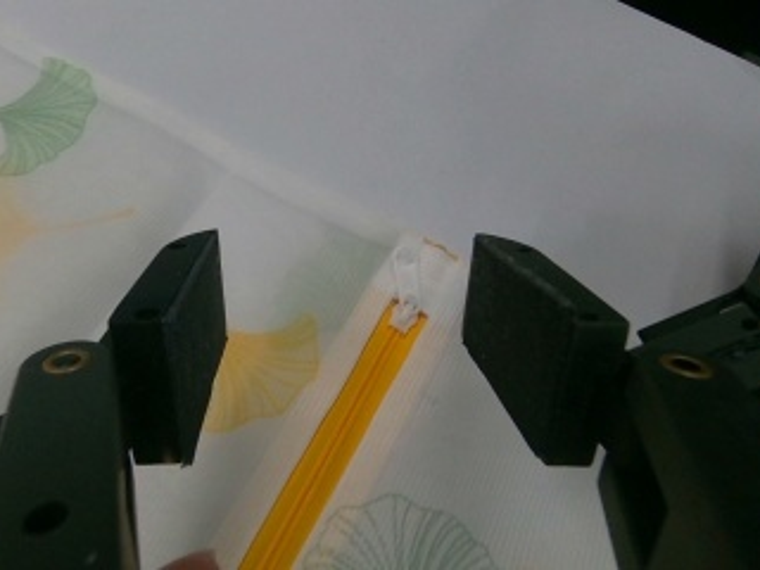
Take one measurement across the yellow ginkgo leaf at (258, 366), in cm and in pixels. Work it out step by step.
True size ≈ 2.5 cm
Endpoints: (252, 334), (269, 417)
Apparent size = √((269 - 252)² + (417 - 334)²) = 85 px
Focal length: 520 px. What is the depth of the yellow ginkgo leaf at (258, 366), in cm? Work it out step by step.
Depth = focal length × true size / apparent size = 520 × 2.5 / 85 = 15.3 cm
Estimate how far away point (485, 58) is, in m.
0.235
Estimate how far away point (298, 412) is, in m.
0.143
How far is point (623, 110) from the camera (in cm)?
23.2
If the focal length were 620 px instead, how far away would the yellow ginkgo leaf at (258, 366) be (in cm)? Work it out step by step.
Depth = focal length × true size / apparent size = 620 × 2.5 / 85 = 18.2 cm
